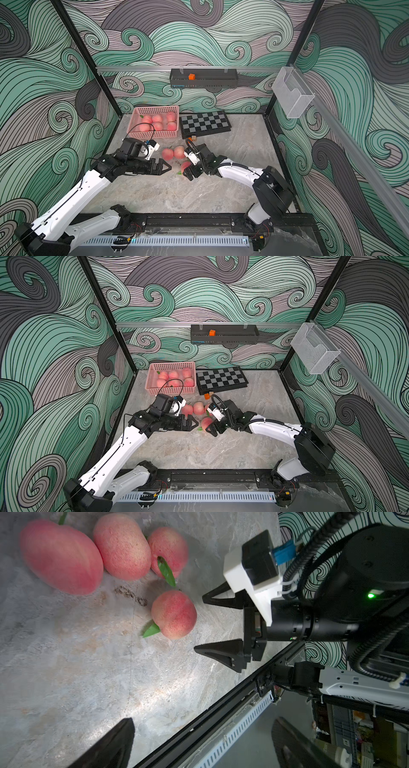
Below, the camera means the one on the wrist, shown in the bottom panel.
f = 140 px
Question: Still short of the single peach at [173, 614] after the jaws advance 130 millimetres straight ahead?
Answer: yes

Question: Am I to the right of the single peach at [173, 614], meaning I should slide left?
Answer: yes

